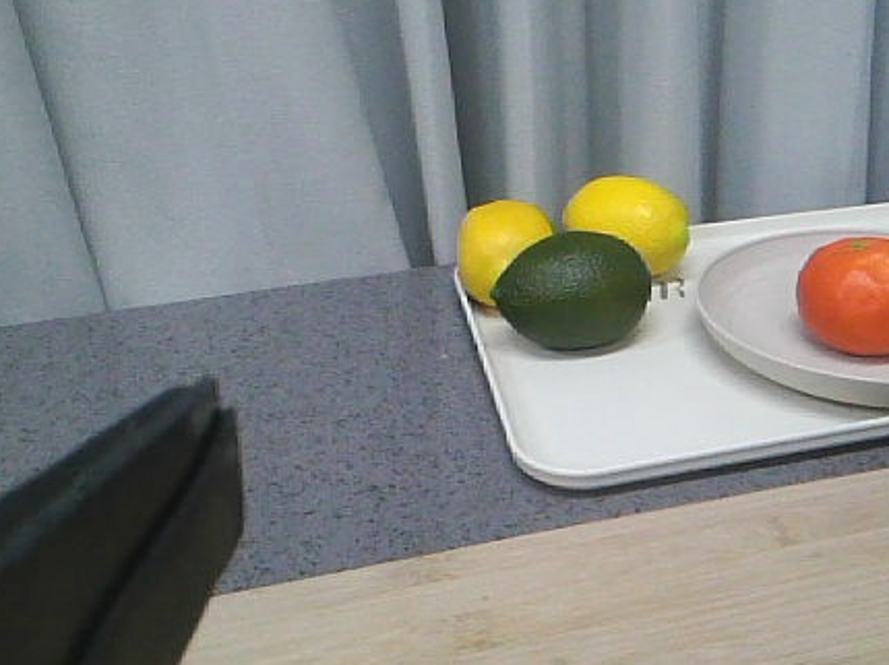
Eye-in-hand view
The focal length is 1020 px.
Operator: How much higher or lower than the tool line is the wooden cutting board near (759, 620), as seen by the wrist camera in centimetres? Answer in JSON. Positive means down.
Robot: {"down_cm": 18.0}
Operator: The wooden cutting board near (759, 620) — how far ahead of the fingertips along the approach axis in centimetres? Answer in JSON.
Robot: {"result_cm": 17.9}
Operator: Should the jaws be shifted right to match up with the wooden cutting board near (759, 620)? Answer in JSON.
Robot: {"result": true}
